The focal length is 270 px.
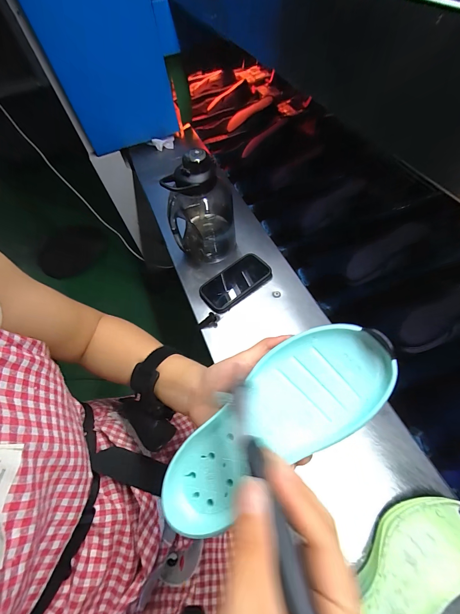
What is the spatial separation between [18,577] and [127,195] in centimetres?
108.2

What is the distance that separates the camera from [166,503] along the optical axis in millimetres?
205

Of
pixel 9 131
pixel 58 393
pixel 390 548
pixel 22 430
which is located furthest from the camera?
pixel 9 131

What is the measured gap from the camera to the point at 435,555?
0.32 meters

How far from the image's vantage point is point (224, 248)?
62.8 centimetres

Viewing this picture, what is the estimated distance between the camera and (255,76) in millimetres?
1136

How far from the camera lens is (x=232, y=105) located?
1028 millimetres

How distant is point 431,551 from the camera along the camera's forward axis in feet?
1.06

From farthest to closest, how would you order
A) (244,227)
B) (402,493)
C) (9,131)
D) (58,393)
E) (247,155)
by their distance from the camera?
(9,131) → (247,155) → (244,227) → (402,493) → (58,393)

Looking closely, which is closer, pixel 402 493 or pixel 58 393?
pixel 58 393

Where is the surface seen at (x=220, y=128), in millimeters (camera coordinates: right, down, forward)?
(-38, -672, 1010)

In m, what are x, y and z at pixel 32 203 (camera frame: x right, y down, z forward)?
(-1.188, -0.619, 1.609)

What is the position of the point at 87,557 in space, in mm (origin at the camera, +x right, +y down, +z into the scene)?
(-137, 239, 256)

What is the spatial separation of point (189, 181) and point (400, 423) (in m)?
0.53

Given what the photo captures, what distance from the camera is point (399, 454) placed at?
1.308 ft

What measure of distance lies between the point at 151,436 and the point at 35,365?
137mm

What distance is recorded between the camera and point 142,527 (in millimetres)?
281

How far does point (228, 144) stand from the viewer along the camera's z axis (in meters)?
0.98

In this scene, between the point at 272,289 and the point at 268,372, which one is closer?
the point at 268,372

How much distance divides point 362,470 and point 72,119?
113.7cm

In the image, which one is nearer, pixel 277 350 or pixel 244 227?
pixel 277 350

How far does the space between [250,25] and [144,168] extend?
0.59 m

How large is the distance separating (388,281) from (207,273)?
1.358 ft
